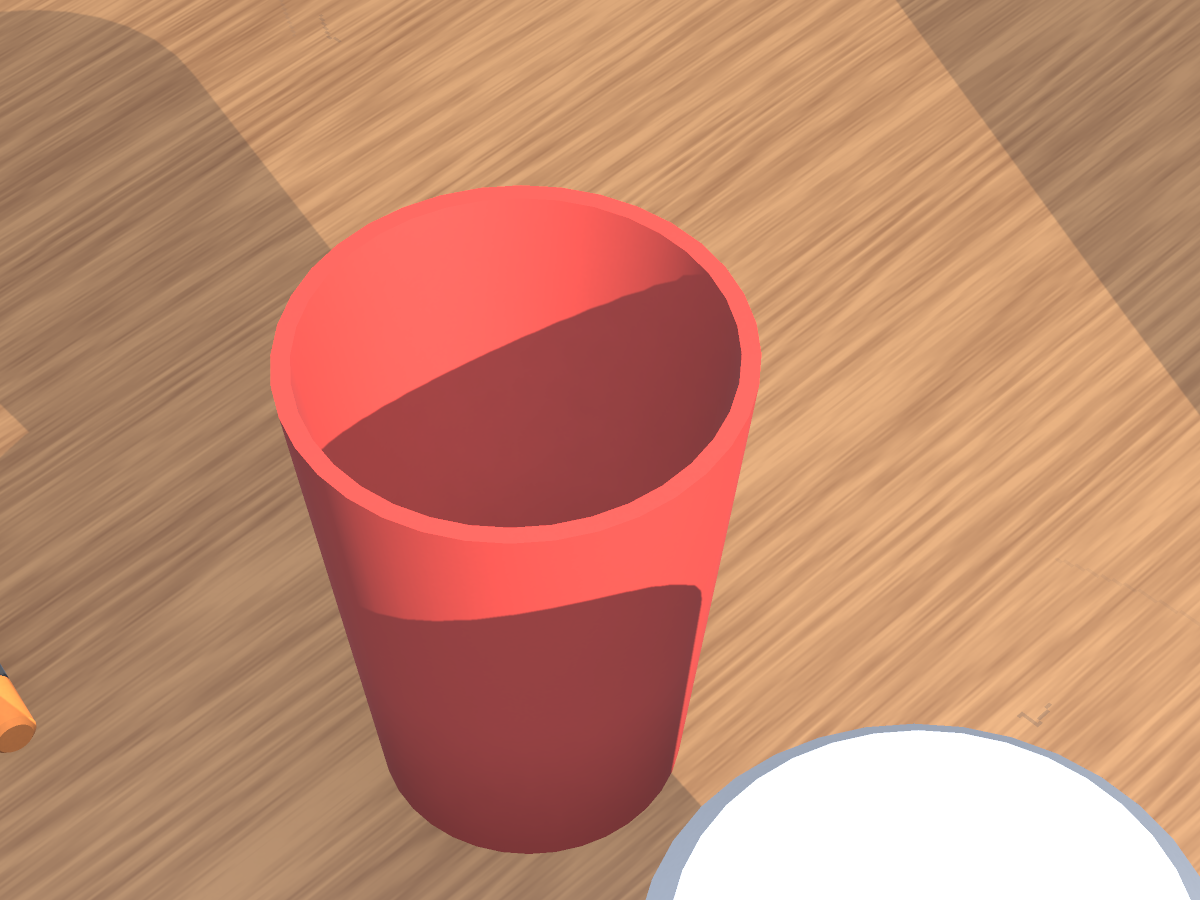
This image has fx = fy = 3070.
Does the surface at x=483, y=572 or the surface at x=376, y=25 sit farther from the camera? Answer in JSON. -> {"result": "surface at x=376, y=25"}
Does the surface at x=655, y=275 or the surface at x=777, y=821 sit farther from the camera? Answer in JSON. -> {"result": "surface at x=655, y=275"}
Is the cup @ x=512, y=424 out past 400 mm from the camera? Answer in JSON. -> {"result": true}
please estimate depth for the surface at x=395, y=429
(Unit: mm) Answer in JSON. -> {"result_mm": 508}
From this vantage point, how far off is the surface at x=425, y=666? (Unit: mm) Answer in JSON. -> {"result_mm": 476}
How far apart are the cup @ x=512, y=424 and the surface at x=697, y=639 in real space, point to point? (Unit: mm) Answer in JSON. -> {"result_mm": 52}
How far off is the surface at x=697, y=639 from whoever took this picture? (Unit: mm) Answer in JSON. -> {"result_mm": 497}
